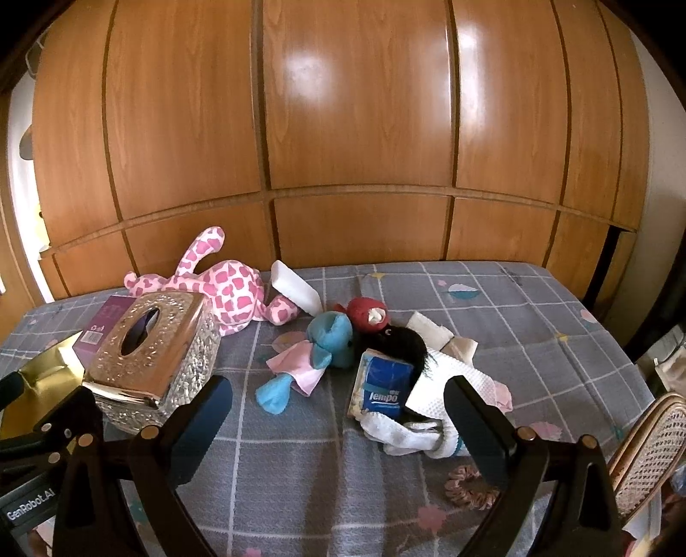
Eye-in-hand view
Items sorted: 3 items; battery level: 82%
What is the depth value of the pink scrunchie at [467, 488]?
177 mm
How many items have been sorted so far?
So far, 3 items have been sorted.
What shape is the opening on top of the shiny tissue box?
The opening is oval.
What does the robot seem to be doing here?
It seems to be getting ready to pick up or tidy the mixed items in front of it.
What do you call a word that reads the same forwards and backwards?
It is called a palindrome.
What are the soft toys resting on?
They are resting on a grey-blue cloth with a pattern of pale checked lines.
